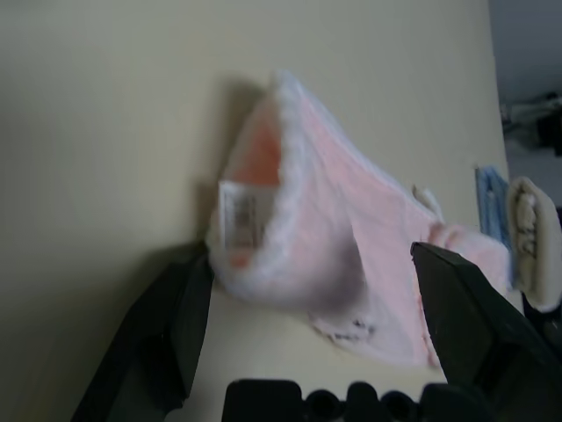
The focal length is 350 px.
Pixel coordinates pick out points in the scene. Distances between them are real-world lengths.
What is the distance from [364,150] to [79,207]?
0.187 m

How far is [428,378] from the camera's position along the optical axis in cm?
26.7

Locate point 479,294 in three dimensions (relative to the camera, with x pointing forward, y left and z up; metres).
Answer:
(0.086, -0.050, -0.020)

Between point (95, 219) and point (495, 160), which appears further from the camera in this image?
point (495, 160)

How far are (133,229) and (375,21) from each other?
10.64 inches

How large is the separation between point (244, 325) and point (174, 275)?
0.052 meters

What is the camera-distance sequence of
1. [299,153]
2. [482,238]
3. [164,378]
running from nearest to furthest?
[164,378] → [299,153] → [482,238]

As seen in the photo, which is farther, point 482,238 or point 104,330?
point 482,238

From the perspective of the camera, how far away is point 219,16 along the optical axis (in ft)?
0.485

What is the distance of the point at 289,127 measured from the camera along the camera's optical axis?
125 mm

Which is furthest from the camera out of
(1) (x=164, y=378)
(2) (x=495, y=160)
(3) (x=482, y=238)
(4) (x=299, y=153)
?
(2) (x=495, y=160)

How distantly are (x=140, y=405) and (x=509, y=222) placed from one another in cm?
53.9

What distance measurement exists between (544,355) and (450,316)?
0.027 metres

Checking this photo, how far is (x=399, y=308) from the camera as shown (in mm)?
208

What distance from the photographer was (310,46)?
0.659ft

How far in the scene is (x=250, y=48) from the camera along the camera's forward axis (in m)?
0.161

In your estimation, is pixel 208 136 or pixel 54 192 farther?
pixel 208 136

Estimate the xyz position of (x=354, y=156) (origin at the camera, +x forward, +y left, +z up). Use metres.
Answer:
(0.173, -0.037, 0.028)

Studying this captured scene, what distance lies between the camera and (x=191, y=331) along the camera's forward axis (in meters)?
0.095

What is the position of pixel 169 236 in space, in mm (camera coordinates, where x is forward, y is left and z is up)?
(118, 38, -7)

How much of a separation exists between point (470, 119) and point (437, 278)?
53.3cm

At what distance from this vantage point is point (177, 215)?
121mm

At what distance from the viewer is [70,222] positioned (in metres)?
0.095
